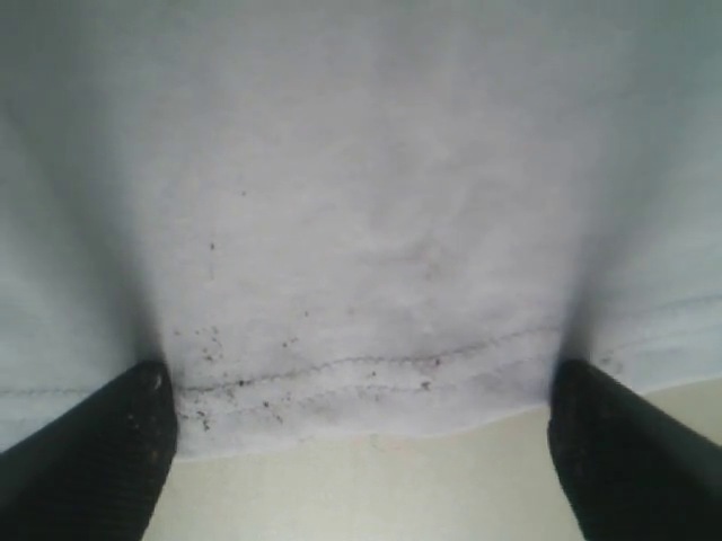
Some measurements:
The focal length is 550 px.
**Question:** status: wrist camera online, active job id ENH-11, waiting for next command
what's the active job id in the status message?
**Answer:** the active job id is ENH-11.

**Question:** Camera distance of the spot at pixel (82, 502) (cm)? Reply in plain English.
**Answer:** It's about 9.1 cm away.

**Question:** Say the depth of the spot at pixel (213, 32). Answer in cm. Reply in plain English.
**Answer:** Somewhere near 8.7 cm.

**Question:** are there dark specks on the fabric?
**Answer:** yes, there are several

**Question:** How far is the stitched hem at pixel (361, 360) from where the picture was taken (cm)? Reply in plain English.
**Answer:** Roughly 11.6 cm from the viewpoint.

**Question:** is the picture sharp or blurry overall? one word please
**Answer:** blurry

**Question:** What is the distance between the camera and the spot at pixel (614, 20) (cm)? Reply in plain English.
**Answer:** I'd say 8.8 cm.

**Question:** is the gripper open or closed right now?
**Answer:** the gripper is open, with its two fingers spread well apart.

